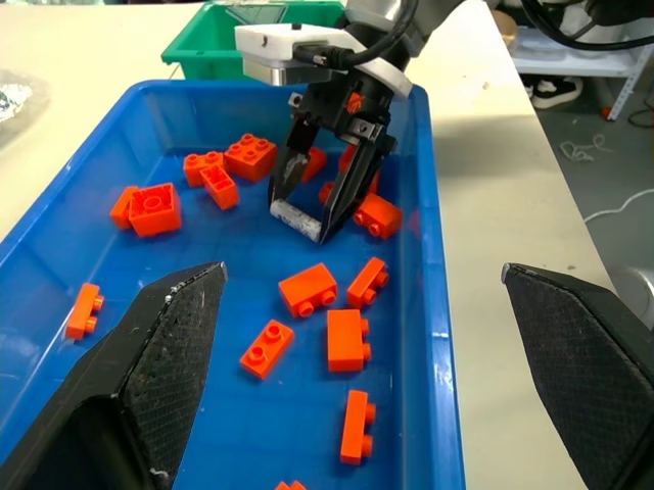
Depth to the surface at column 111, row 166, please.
286mm
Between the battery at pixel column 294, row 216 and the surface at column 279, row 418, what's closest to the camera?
The surface at column 279, row 418
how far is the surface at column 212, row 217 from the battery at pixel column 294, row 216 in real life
65mm
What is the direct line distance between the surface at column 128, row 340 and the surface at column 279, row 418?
157mm
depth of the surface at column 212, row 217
297mm
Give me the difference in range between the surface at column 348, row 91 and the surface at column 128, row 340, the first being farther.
182mm
